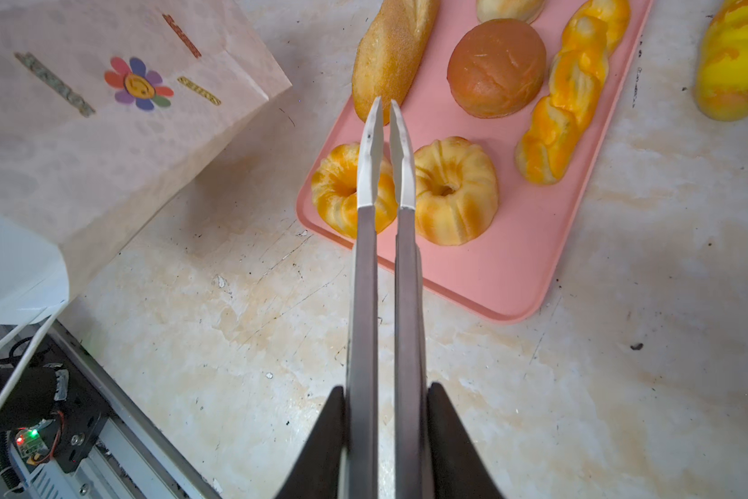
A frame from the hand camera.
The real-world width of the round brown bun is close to 8.9 centimetres.
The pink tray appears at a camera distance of 26.7 centimetres.
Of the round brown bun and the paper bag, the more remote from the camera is the round brown bun.
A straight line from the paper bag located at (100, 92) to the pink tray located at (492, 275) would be 32.3 centimetres long.
